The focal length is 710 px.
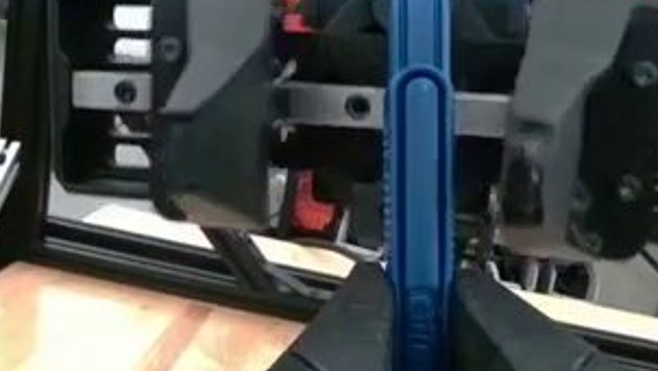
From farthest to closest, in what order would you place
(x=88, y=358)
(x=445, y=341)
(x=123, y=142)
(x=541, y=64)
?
1. (x=88, y=358)
2. (x=123, y=142)
3. (x=541, y=64)
4. (x=445, y=341)

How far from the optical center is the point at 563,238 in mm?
142

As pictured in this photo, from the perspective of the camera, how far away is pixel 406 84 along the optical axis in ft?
0.34

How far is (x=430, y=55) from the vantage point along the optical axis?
104 mm

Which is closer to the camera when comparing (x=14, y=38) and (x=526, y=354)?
(x=526, y=354)

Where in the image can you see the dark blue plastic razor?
[421,169]

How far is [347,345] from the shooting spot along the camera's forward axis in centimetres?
7.6

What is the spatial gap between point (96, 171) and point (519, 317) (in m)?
0.15

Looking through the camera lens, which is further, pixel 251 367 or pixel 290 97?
pixel 251 367

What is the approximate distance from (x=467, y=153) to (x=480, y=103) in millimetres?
14

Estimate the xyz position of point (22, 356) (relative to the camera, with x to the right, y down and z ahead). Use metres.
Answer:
(-0.210, 0.117, 0.487)

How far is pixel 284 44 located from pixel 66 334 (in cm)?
41.2

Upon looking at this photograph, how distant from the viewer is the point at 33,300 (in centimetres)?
56.1

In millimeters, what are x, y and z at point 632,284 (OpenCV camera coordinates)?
(1367, 445, 3121)

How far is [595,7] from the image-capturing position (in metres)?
0.15

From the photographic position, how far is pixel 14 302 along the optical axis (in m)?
0.55

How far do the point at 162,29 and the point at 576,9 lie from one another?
0.298 feet

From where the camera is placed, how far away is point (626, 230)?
0.15 meters
